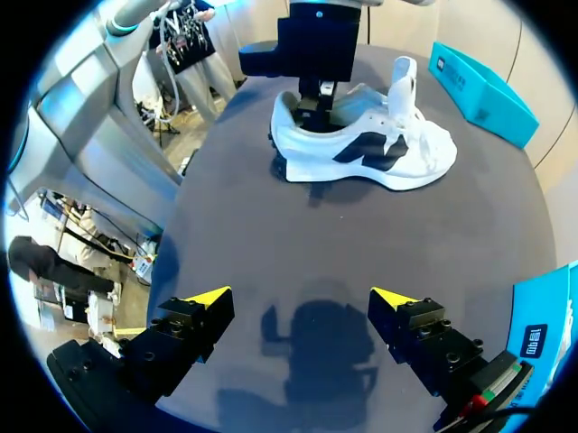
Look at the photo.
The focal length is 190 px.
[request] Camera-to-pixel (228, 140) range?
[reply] Approx. 345 millimetres.
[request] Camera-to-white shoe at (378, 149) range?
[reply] Approx. 207 millimetres.
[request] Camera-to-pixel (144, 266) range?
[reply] Approx. 702 millimetres.
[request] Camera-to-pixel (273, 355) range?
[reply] Approx. 192 millimetres.
